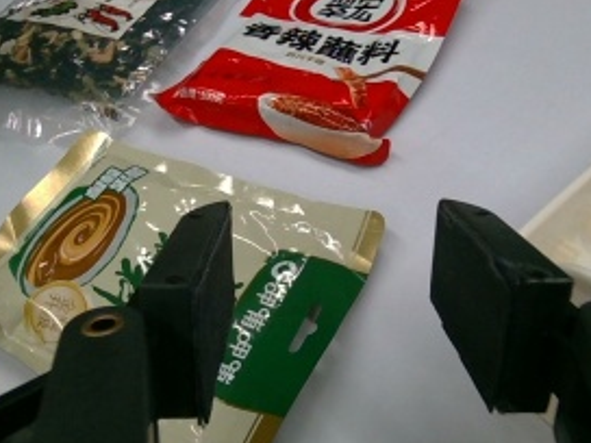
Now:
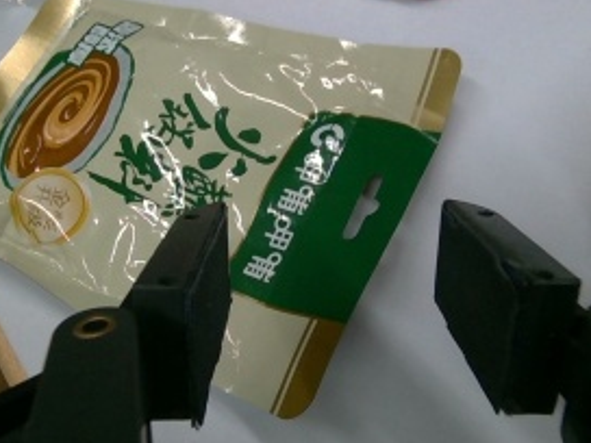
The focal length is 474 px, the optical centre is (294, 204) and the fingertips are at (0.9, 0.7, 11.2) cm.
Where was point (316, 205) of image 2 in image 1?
[270, 324]
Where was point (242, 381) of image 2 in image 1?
out of view
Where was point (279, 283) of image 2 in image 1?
[237, 385]
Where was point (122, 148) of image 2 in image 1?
[122, 269]
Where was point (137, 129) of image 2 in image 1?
[136, 254]
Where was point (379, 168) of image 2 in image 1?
[320, 297]
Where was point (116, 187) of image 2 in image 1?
[113, 300]
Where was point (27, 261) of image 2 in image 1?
[30, 356]
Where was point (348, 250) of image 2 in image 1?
[291, 361]
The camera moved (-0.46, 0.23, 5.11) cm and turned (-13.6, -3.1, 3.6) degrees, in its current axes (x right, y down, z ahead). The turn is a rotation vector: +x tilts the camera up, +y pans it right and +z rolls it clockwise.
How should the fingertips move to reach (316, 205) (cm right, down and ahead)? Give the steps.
Same point in image 1: (270, 324)
Lens distortion: small
Without the rotation = (270, 324) rotated by (13.6, 3.1, -3.6) degrees = (300, 209)
Disparity in x = 300 - 316 = -16 px
Pixels from centre = 300 - 294 = 6 px
Depth = (focal length * move right - pixels from centre * move ahead) / disparity = (474 * (-0.46) - 6 * 5.11) / (-16) = (-218.04 - 30.66) / (-16) = -248.7 / (-16) = 15.5 cm
Right of the camera = (x - centre x) * depth / focal length = (316 - 294) * 15.5 / 474 = 0.7 cm
Down from the camera = (y - centre y) * depth / focal length = (205 - 204) * 15.5 / 474 = 0.0 cm
From the fingertips = (right, down, depth) - fingertips = (0.7, 0.0, 15.5) - (0.9, 0.7, 11.2) = (-0.2, -0.7, 4.3) cm
Between the fingers? no
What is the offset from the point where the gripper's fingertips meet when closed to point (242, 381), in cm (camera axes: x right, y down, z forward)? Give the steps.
Same point in image 1: out of view, so can't triangulate
Estimated depth ~ 12.9 cm
Right of the camera = (x - centre x) * depth / focal length = (242 - 294) * 12.9 / 474 = -1.4 cm
Down from the camera = (y - centre y) * depth / focal length = (381 - 204) * 12.9 / 474 = 4.8 cm
From the fingertips = (right, down, depth) - fingertips = (-1.4, 4.8, 12.9) - (0.9, 0.7, 11.2) = (-2.3, 4.1, 1.7) cm
Between the fingers? no
